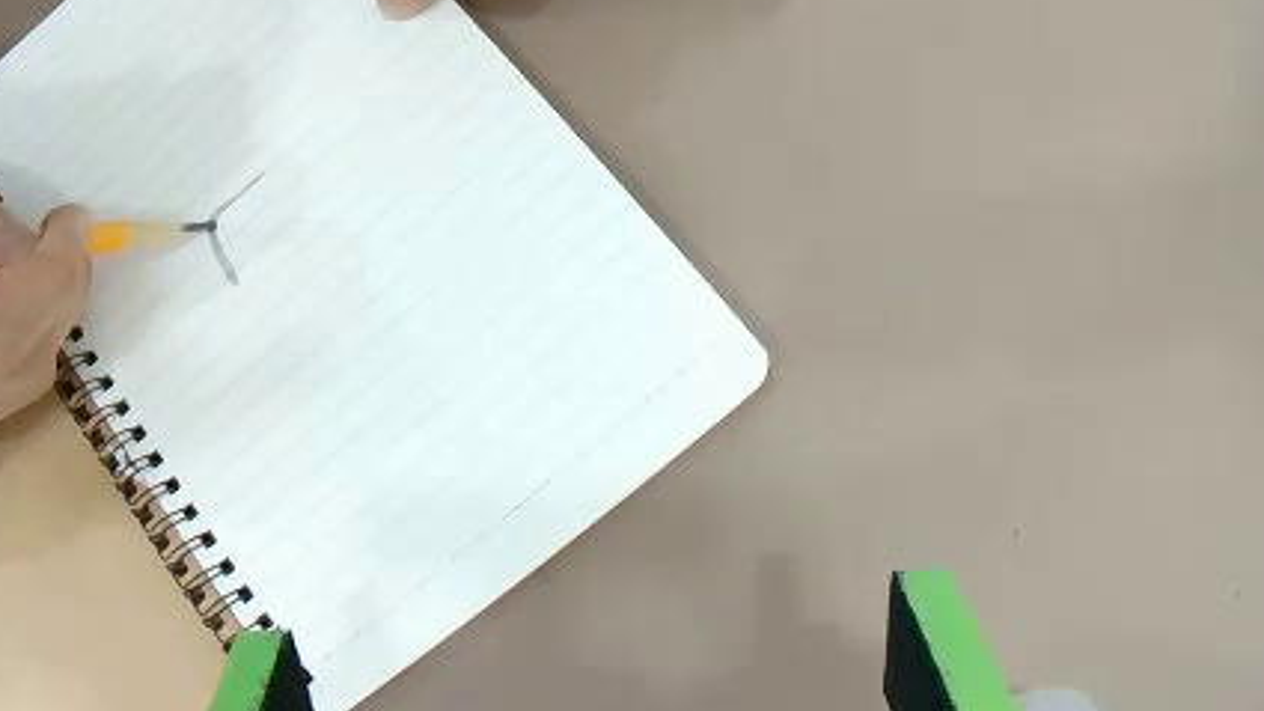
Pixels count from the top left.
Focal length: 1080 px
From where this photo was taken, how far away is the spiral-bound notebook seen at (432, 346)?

25 cm

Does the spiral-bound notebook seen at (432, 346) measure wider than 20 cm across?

No

